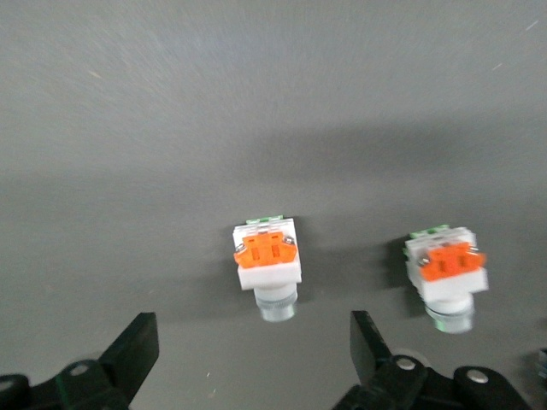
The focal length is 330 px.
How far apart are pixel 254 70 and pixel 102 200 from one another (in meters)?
0.126

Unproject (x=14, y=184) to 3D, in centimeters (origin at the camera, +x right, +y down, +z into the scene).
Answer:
(-16.9, -1.5, 21.1)

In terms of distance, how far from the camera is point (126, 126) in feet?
0.651

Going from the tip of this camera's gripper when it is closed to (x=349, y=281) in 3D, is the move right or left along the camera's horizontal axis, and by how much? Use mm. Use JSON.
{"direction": "right", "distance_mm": 61}

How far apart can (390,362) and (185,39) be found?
7.27 inches

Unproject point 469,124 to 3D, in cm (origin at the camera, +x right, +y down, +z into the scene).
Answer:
(11.4, -5.0, 19.4)

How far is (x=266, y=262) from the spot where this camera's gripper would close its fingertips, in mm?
43

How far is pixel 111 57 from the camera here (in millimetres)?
186

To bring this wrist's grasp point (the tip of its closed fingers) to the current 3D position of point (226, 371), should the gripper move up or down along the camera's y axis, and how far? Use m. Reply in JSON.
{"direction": "down", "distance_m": 0.065}

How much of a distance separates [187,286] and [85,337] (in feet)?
0.308

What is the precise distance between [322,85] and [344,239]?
0.097 meters

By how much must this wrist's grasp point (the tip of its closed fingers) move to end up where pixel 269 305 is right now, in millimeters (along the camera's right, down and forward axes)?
(6, -2, 42)

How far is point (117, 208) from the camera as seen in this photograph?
0.215 metres

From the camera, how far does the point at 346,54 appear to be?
184 millimetres

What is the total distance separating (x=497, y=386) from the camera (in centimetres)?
9.3

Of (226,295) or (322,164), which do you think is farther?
(226,295)

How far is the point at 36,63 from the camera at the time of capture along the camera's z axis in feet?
0.617

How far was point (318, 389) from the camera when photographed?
0.261 meters

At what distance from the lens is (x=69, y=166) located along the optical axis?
20.7cm

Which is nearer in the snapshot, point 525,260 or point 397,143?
point 397,143

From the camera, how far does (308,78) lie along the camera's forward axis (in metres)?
0.188

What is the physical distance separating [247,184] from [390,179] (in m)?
0.089

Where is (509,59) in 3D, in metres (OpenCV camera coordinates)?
(0.130, -0.083, 0.183)

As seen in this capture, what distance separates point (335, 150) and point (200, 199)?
0.090 metres

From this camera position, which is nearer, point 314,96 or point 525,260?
point 314,96
